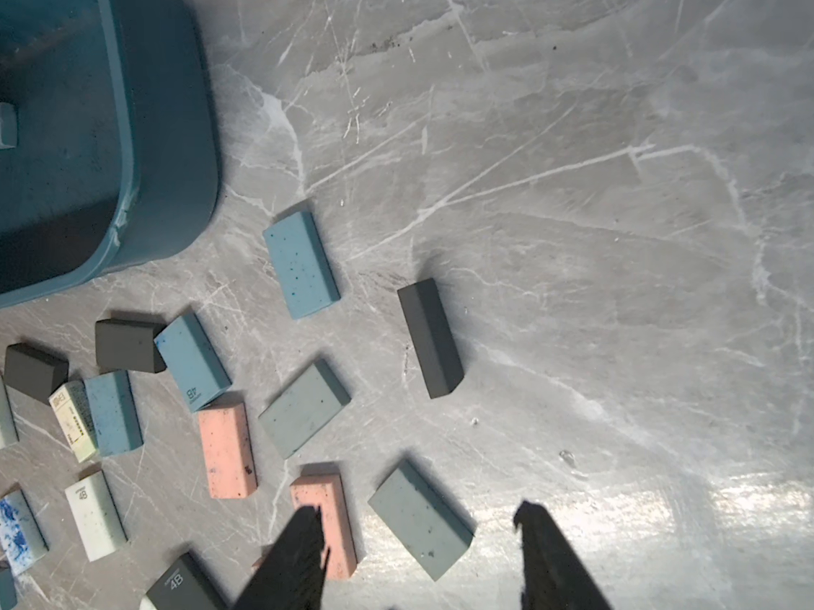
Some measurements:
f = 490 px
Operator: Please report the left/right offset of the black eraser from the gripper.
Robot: right by 0.002 m
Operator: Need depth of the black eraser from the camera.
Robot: roughly 0.200 m
